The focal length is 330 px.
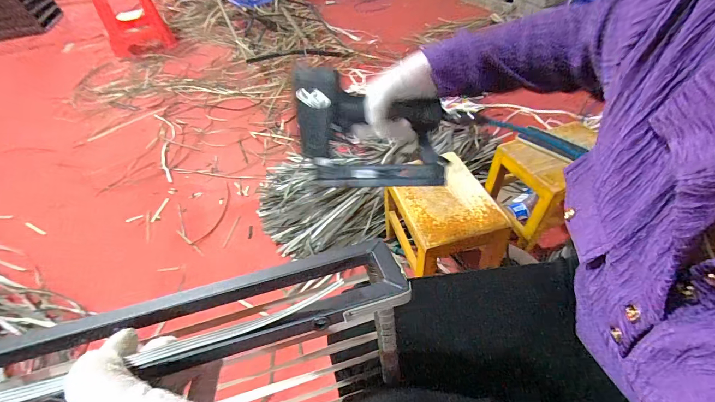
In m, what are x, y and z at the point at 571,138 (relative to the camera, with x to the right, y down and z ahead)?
(0.579, -0.169, 0.890)

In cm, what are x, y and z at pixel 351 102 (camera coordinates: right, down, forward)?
(-0.7, -12.3, 41.1)

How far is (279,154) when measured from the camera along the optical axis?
1.355 m

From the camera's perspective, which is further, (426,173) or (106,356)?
(426,173)

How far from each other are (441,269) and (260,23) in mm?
2184

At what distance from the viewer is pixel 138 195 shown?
1245 millimetres

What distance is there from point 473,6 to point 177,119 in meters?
2.210

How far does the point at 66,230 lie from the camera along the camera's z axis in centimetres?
113.5

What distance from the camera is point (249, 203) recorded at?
1.169 meters

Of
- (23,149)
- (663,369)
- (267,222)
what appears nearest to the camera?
(663,369)

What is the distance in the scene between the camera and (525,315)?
411 millimetres

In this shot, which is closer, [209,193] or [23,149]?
[209,193]

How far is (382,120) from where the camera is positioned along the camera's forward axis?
414mm

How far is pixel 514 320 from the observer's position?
40.9cm

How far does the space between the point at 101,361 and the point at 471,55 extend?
1.469 feet

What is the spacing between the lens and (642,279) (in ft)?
0.722

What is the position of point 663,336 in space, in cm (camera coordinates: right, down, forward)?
(18.7, 8.2, 20.1)

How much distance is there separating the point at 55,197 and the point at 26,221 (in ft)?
0.388

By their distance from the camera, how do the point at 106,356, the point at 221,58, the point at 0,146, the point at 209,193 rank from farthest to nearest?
the point at 221,58
the point at 0,146
the point at 209,193
the point at 106,356

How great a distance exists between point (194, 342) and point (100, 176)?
4.896ft

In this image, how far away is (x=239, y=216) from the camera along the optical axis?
113.4 cm

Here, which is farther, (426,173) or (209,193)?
(209,193)

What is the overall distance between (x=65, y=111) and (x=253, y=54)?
112.1 cm
